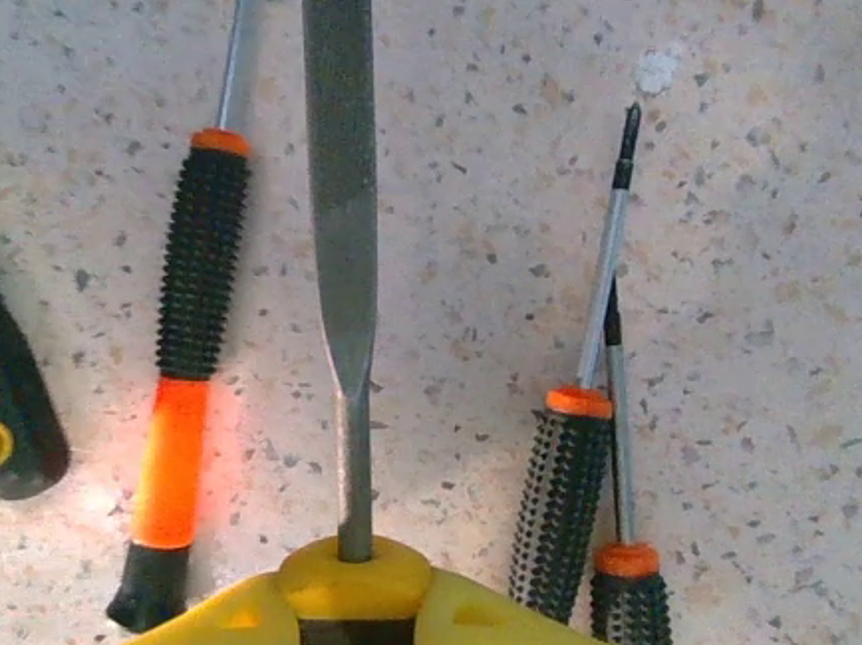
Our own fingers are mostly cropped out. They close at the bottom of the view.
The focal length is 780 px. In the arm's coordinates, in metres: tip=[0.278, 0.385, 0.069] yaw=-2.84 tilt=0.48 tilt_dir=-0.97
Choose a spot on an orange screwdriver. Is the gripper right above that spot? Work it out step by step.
Orange screwdriver: at (630, 592)
Where the gripper would land: (360, 621)
Error right in the picture ≈ 0.040 m
Error up in the picture ≈ -0.010 m (measured in the arm's xy plane; from this camera angle, the point appears above the landing spot)
Picture right, in the arm's axes = (cos(yaw), sin(yaw)) = (cos(-2.84), sin(-2.84)) = (-0.955, -0.297)
Picture up, in the arm's axes = (-sin(yaw), cos(yaw)) = (0.297, -0.955)
Move = error right · picture right + error up · picture up = 0.040 · (-0.955, -0.297) + (-0.010) · (0.297, -0.955) = (-0.041, -0.002) m
Target = tip + move = (0.278, 0.385) + (-0.041, -0.002) = (0.237, 0.383) m
Distance to move = √((-0.041)² + (-0.002)²) = 0.041 m
Lined up (within 0.02 m)? 0.041 ≥ 0.02, so no
